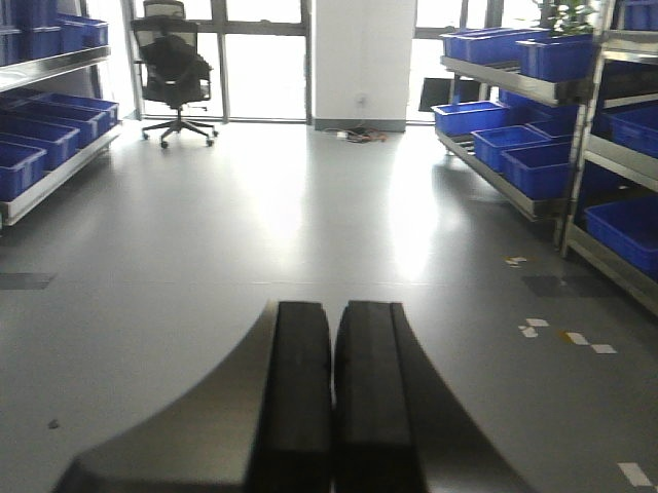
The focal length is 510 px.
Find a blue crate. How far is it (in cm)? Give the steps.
Location: (489, 144)
Edges: (475, 153), (548, 142)
Span in pixels = √((548 − 475)² + (153 − 142)²) = 74 px
True span ≈ 42.0 cm
Distance from the camera = focal length × true span ÷ span in pixels = 510 × 42.0 ÷ 74 = 289.5 cm
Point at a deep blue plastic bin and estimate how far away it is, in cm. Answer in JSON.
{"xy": [551, 59], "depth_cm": 226.2}
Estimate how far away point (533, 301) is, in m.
1.995
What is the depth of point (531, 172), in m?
2.400
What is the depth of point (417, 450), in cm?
7.1
